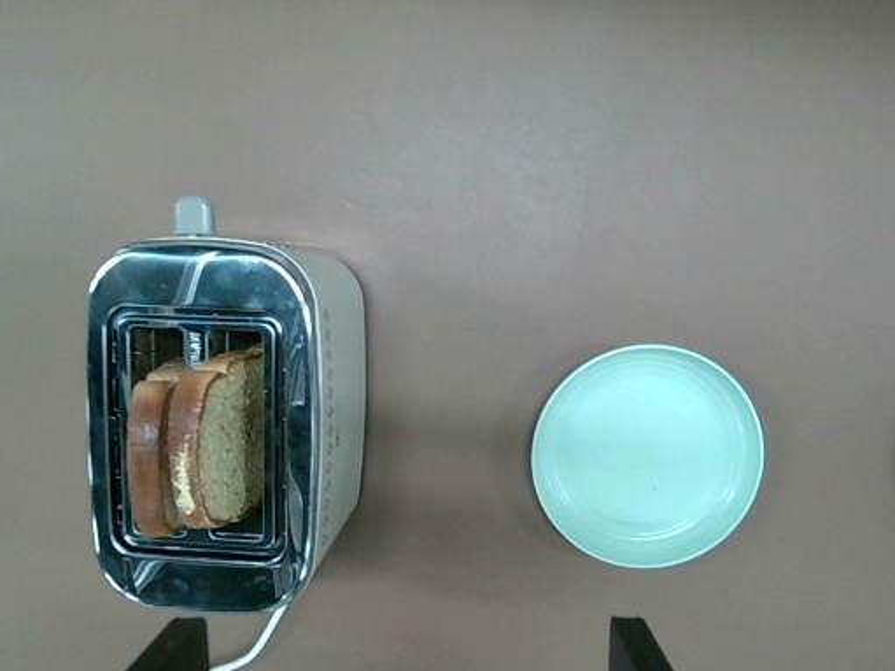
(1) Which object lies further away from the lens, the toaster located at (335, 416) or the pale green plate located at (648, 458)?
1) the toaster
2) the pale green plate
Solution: 2
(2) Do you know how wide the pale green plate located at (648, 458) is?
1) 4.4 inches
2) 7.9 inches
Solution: 2
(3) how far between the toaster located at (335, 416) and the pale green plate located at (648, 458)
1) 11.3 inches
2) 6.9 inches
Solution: 1
